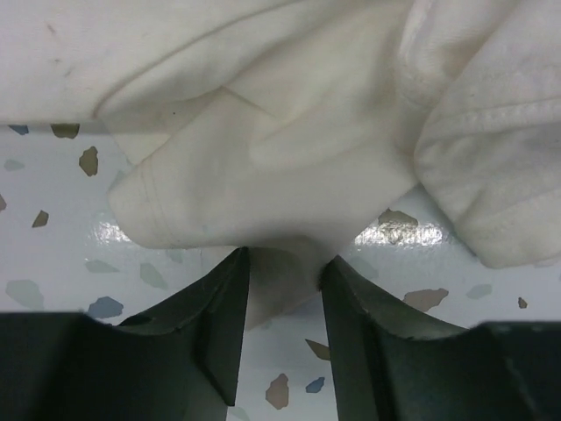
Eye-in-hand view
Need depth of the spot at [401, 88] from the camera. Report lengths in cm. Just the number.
10.1

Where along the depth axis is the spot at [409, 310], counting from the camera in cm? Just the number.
8.4

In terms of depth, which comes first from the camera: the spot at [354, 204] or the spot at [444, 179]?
spot at [444, 179]

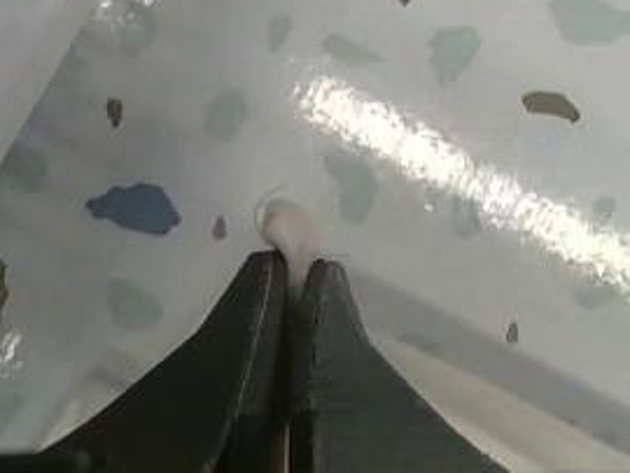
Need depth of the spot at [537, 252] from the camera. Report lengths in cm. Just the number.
21.2

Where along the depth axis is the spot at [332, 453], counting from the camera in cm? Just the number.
7.7

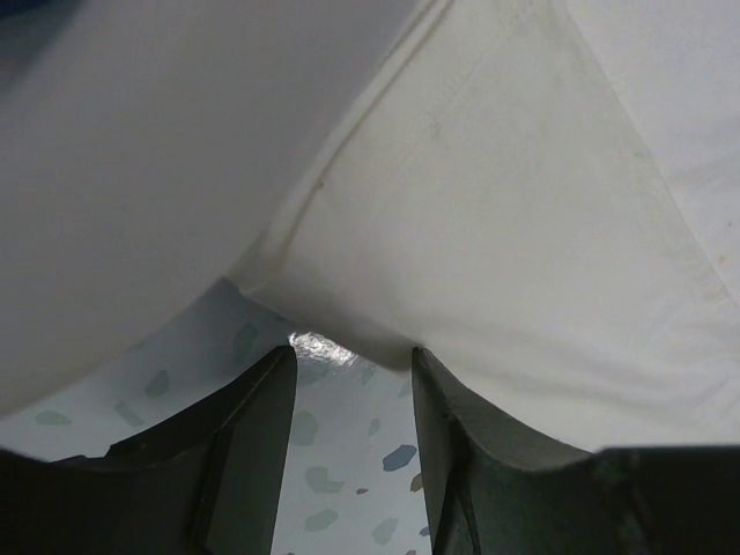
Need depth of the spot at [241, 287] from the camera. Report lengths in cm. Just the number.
13.7

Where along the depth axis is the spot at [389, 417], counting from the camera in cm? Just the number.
17.8

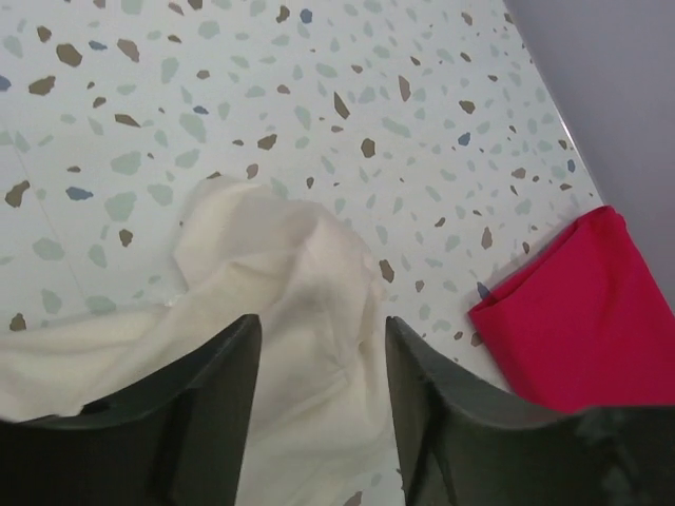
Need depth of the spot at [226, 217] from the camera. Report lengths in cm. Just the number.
31.4

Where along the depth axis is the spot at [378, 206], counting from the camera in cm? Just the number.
36.4

